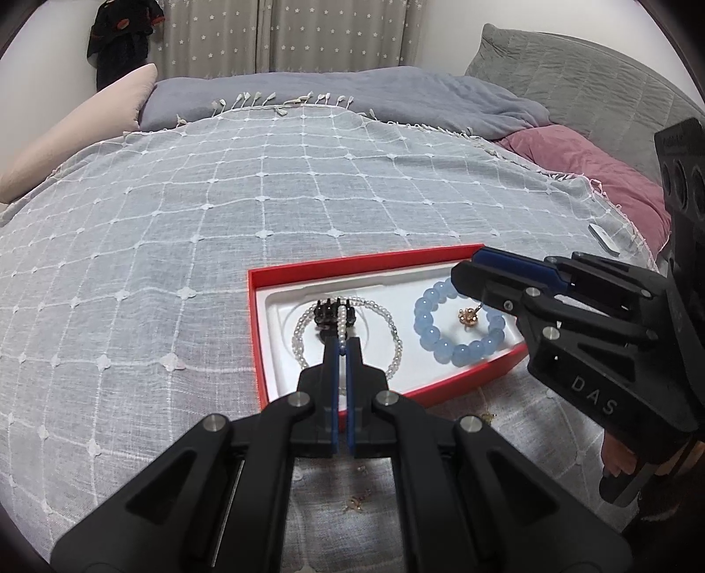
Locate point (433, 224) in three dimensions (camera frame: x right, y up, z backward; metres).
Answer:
(0.111, 0.065, -0.308)

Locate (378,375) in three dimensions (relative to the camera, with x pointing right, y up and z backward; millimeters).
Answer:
(14, -35, -93)

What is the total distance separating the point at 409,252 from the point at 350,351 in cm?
9.3

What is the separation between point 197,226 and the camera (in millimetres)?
261

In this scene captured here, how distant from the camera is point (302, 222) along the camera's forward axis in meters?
0.277

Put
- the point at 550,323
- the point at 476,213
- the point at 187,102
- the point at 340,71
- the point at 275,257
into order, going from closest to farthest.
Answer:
1. the point at 550,323
2. the point at 275,257
3. the point at 476,213
4. the point at 187,102
5. the point at 340,71

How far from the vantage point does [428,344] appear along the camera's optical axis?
15.0 centimetres

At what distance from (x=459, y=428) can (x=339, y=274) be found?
4.86 inches

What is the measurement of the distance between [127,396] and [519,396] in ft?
0.947

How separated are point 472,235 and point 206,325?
30.1 cm

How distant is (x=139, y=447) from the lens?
0.362ft

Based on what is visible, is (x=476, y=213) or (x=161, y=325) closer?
(x=161, y=325)

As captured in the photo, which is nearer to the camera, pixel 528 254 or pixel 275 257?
pixel 275 257

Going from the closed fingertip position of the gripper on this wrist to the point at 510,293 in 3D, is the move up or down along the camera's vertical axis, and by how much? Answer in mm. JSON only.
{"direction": "up", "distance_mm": 28}

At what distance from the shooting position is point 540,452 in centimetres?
12.7

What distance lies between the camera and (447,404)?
160 mm

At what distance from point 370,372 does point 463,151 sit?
0.589 meters

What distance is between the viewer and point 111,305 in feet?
0.586

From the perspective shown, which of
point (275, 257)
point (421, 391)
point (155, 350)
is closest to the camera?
point (421, 391)

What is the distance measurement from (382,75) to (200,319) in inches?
50.34

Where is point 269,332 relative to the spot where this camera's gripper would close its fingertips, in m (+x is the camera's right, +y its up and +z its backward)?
(-0.040, 0.005, -0.016)

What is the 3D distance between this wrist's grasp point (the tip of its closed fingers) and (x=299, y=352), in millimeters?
26

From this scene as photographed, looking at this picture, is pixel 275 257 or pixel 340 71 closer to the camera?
pixel 275 257

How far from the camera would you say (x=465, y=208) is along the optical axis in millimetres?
347

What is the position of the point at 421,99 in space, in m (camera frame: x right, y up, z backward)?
(0.311, 0.691, -0.855)

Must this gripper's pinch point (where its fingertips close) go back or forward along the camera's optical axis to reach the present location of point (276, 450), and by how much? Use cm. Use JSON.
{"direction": "back", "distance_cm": 7.2}

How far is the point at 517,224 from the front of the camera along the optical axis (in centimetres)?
34.2
